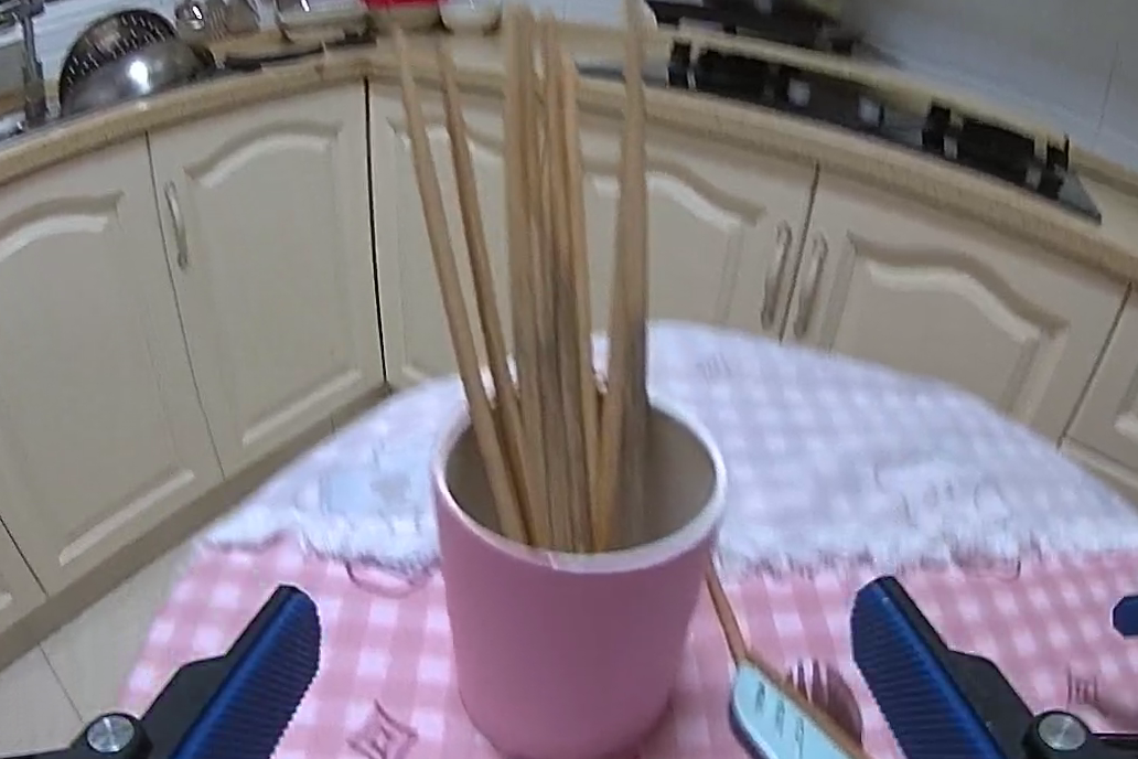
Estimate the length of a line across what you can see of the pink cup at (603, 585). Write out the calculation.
True size: about 7.1 cm
Edges: (446, 601), (703, 576)
Size in the image = sqrt((703 - 446)^2 + (601 - 576)^2) = 258 px
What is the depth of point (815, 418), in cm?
38.8
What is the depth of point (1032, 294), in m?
0.651
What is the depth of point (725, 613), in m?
0.272
